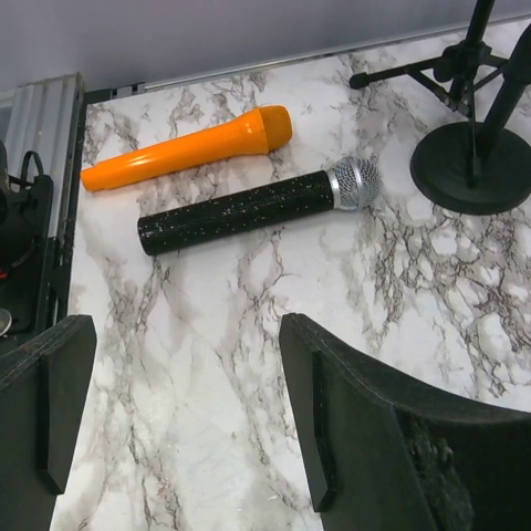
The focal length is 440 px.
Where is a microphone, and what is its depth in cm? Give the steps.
Pixel: (350, 185)
Edge pixels: (141, 245), (378, 175)
Apparent size = √((378 − 141)² + (245 − 175)²) = 247 px
True size ≈ 22.7 cm
Distance = focal length × true size ÷ apparent size = 440 × 22.7 ÷ 247 = 40.4 cm
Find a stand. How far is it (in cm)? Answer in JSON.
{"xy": [472, 168], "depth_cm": 38.8}
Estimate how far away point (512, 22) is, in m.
0.526
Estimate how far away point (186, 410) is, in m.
0.357
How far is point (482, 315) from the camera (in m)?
0.354
